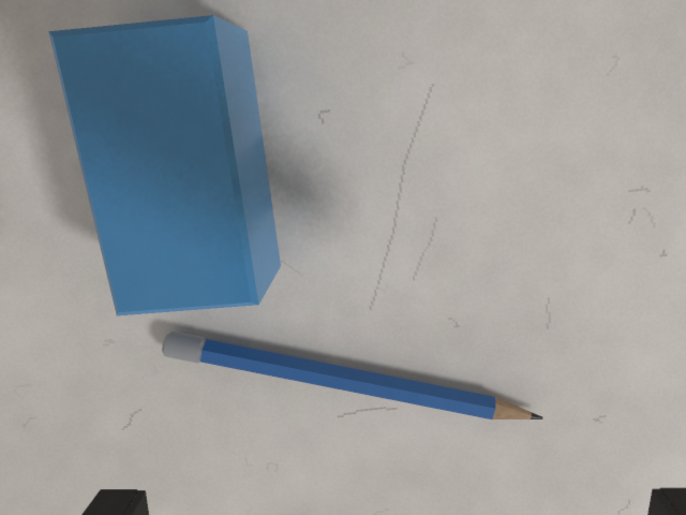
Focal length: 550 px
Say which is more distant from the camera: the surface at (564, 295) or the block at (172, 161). The surface at (564, 295)
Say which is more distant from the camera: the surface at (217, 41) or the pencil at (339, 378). The pencil at (339, 378)
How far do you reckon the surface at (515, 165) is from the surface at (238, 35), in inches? 3.1 inches
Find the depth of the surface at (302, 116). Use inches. 5.8 inches
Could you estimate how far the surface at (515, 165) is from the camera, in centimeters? 14.8 centimeters
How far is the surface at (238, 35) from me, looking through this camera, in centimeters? 13.2 centimeters
